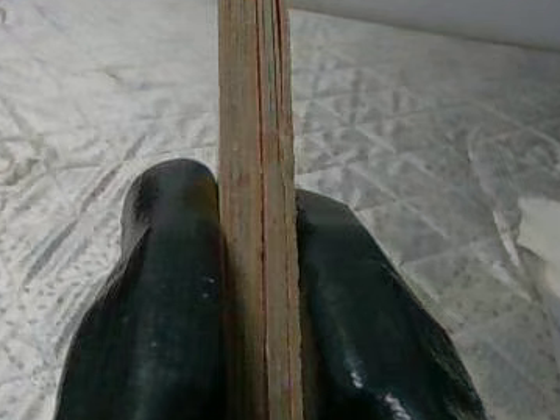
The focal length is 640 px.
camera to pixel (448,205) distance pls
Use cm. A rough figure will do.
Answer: 87 centimetres
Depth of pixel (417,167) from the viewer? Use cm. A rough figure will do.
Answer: 94 centimetres
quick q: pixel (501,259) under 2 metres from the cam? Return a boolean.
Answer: True
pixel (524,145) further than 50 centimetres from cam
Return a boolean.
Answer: True
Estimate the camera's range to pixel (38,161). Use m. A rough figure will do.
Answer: 0.79 metres
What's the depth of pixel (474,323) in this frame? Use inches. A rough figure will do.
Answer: 27 inches
